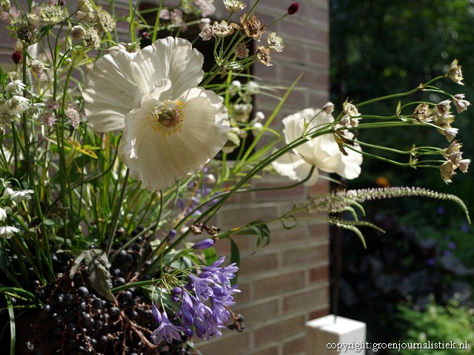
Q1. The purple flower cluster at (198, 305) — how long is it? In inches, please. Tell me briefly.
A1. It measures roughly 3.4 inches.

Q2. What would you say the width of the white poppy flower at (157, 111) is? In inches, please. Tell me briefly.
A2. I'd estimate 4.3 inches.

Q3. the depth at the white poppy flower at (157, 111)? In inches, please. Tell me briefly.
A3. It's 25.2 inches away.

Q4. Do you know how wide the green leaf at (96, 271) is? In inches, please. Tell me briefly.
A4. Looks like 1.2 inches.

